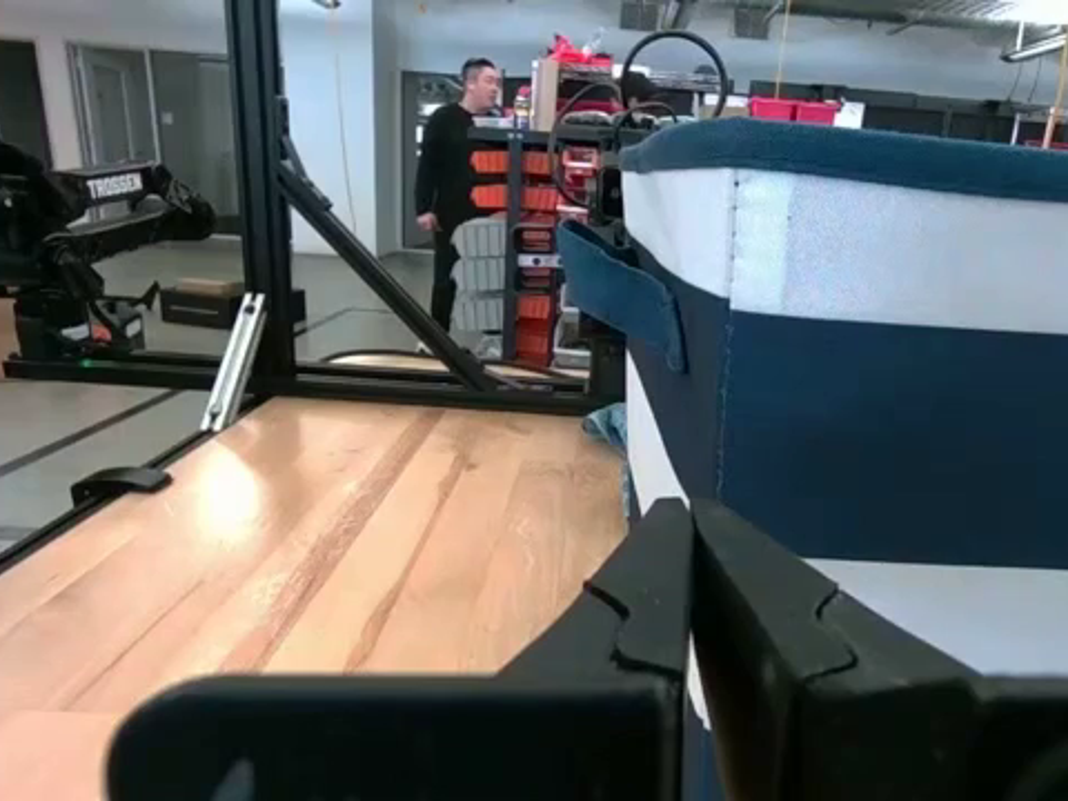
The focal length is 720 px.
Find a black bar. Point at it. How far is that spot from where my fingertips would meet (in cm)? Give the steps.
Where the fingertips would meet: at (681, 528), depth ≈ 10.9 cm
Black bar: at (301, 192), depth ≈ 69.6 cm
Forward = object depth - fingertip depth = 69.6 - 10.9 = 58.7 cm
Right of the fingertips ≈ -31.1 cm
Down from the fingertips ≈ -22.6 cm
Distance = sqrt(forward^2 + right^2 + down^2) = sqrt(58.7^2 + (-31.1)^2 + (-22.6)^2) = 70.2 cm
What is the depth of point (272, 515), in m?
0.522
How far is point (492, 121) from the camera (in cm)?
273.8
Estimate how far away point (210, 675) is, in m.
0.363
